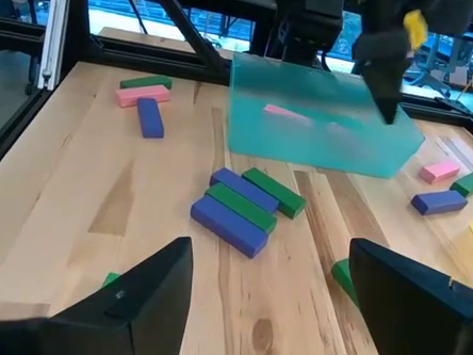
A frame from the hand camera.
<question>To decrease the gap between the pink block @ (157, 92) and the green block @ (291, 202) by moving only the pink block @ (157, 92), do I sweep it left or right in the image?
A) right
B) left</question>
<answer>A</answer>
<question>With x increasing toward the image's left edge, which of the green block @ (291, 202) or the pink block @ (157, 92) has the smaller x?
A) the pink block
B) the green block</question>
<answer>B</answer>
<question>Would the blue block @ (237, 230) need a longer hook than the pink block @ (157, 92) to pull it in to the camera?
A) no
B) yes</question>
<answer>A</answer>
